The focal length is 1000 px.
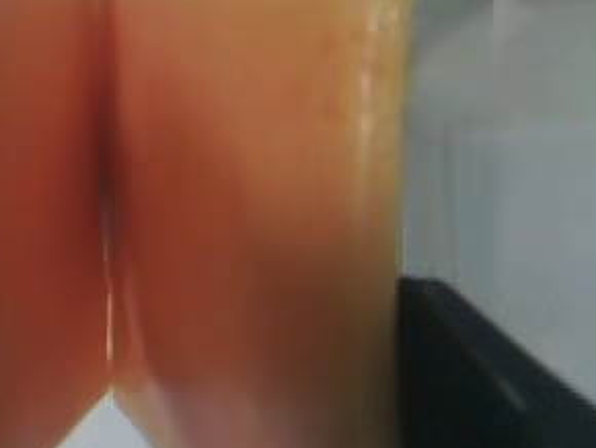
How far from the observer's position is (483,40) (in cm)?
17.9

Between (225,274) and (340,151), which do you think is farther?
(225,274)

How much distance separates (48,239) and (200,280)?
0.03m

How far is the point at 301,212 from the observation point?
10.8 centimetres

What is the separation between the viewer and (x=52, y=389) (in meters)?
0.15

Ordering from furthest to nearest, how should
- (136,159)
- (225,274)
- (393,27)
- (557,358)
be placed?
(557,358)
(136,159)
(225,274)
(393,27)

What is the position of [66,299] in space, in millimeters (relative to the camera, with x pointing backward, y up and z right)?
(-152, -11, -35)

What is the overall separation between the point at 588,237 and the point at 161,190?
8.5 cm

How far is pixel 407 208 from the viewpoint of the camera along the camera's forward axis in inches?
7.41

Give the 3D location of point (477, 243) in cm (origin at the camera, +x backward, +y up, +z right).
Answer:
(-19.0, -0.3, 3.2)

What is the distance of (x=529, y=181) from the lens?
186 millimetres

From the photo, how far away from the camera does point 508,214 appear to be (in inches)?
7.40

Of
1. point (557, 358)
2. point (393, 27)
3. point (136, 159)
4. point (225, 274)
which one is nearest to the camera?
point (393, 27)

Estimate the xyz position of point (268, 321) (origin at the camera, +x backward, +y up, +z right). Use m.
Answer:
(-0.117, -0.011, -0.003)

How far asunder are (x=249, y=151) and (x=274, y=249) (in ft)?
0.04

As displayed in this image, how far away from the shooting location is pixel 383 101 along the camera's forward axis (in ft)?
0.32

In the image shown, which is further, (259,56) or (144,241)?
(144,241)

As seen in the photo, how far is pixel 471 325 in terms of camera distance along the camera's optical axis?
0.11 m

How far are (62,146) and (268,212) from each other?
0.04 m

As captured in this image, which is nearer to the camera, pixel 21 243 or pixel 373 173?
pixel 373 173

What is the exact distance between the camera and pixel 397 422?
11.6 cm

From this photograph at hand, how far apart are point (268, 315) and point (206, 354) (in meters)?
0.02
